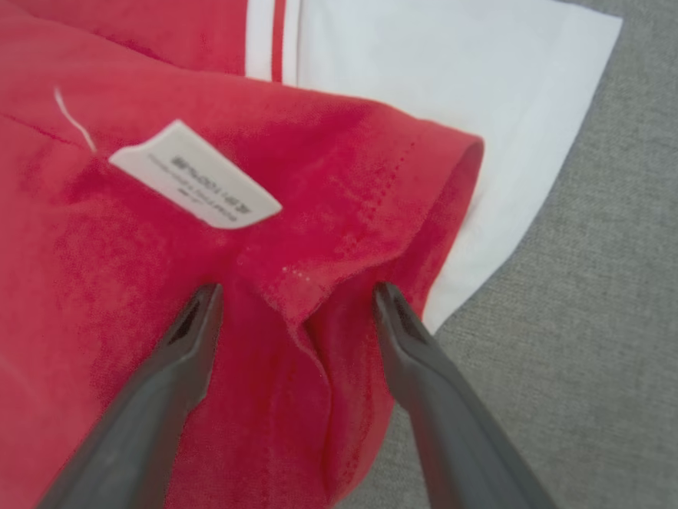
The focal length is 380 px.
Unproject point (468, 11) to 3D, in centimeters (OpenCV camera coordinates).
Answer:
(4.4, -8.3, 13.0)

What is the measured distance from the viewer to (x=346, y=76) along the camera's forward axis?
0.127m

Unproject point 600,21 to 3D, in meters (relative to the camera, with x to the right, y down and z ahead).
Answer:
(0.088, -0.078, 0.129)

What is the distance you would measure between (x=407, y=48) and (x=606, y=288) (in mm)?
98

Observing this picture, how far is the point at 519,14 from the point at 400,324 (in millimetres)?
115

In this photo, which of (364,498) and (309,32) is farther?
(309,32)

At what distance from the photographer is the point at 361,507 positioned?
110mm

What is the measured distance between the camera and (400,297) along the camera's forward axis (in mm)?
95

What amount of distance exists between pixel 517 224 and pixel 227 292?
8.7 cm

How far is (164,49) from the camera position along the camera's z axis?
131 mm

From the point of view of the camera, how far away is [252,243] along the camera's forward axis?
3.90 inches

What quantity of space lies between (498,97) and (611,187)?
0.144 feet

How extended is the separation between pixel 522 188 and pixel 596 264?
0.100 ft

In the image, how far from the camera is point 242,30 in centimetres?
13.0

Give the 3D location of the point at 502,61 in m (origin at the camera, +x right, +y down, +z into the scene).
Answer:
(0.053, -0.063, 0.126)

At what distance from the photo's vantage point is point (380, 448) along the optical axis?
0.111 metres

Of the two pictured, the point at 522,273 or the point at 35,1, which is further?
the point at 35,1

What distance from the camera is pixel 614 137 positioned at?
0.121 metres

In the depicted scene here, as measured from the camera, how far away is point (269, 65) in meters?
0.126

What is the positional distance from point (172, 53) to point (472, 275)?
12.9 cm
